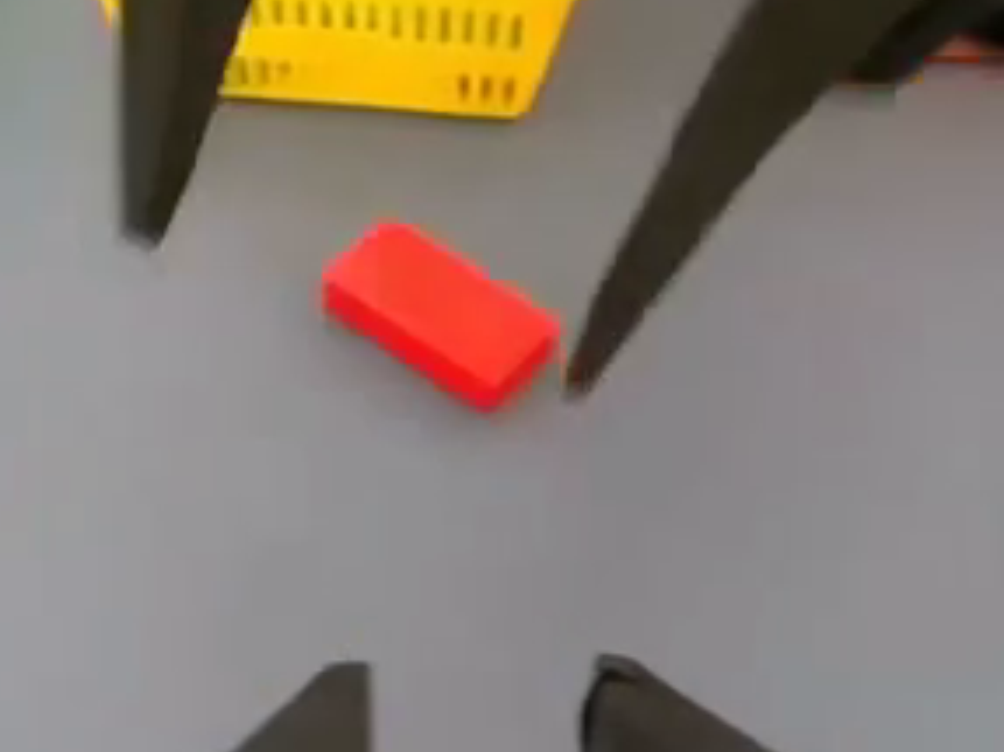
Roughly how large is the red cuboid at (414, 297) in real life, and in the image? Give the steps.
Real span ≈ 6.4 cm
Endpoints: (343, 252), (532, 373)
Apparent span = √((532 − 343)² + (373 − 252)²) = 224 px
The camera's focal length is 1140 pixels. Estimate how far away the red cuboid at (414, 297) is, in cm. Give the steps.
Distance from the camera = focal length × real span / apparent span = 1140 × 6.4 / 224 = 32.6 cm
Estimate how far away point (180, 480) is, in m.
0.291
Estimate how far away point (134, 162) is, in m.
0.181
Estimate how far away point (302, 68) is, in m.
0.350
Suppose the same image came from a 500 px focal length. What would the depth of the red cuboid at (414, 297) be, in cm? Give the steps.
Distance from the camera = focal length × real span / apparent span = 500 × 6.4 / 224 = 14.3 cm
